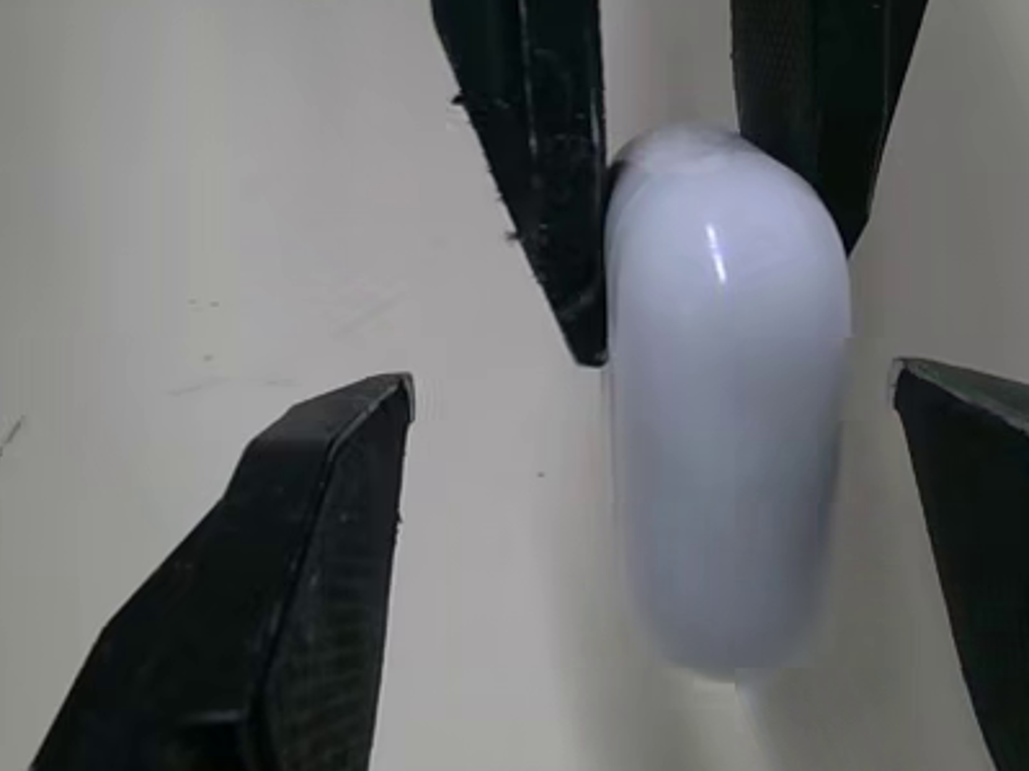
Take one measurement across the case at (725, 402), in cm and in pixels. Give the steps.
Actual span ≈ 2.1 cm
Endpoints: (609, 402), (844, 402)
Apparent span = 844 − 609 = 235 px
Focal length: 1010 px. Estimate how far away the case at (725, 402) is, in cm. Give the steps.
Distance = focal length × actual span / apparent span = 1010 × 2.1 / 235 = 9.0 cm
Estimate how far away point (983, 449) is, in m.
0.08
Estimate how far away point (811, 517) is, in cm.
9.0
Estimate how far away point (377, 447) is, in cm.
9.0
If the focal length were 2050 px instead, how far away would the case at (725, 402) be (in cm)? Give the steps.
Distance = focal length × actual span / apparent span = 2050 × 2.1 / 235 = 18.3 cm
